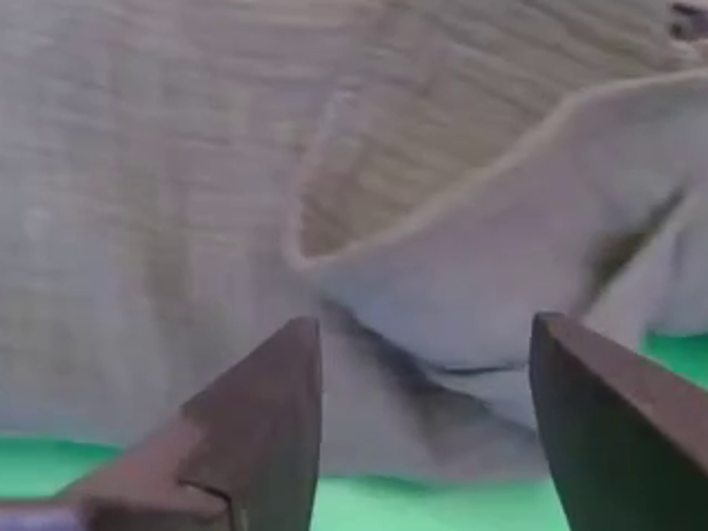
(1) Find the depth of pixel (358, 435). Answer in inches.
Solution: 6.9
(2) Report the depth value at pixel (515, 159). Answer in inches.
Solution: 6.1
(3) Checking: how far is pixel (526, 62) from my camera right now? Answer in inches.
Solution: 7.0
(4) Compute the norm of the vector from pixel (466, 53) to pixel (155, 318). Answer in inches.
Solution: 4.0
